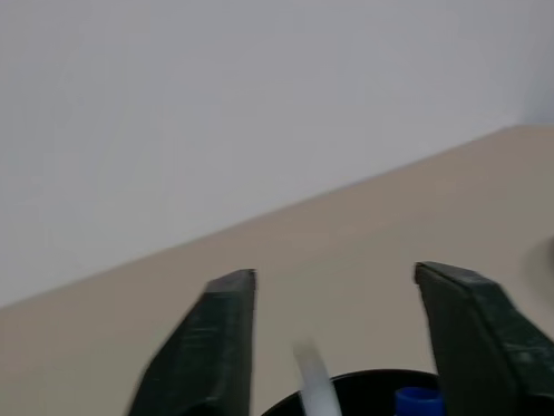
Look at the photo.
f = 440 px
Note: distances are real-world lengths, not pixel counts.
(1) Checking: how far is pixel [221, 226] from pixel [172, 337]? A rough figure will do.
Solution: 57 cm
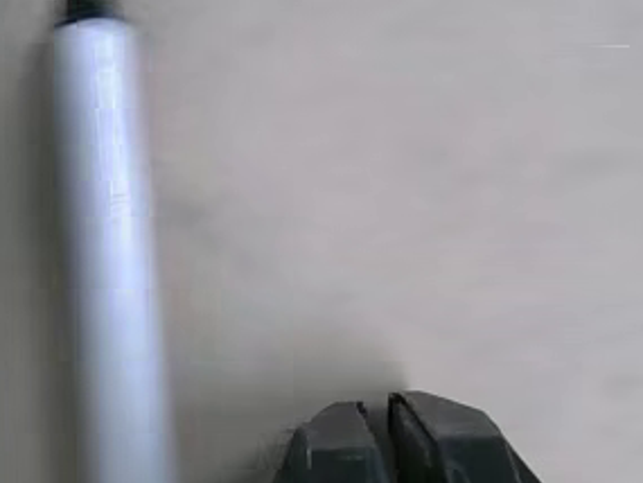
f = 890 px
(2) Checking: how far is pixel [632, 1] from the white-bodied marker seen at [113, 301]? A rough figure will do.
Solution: 7 cm
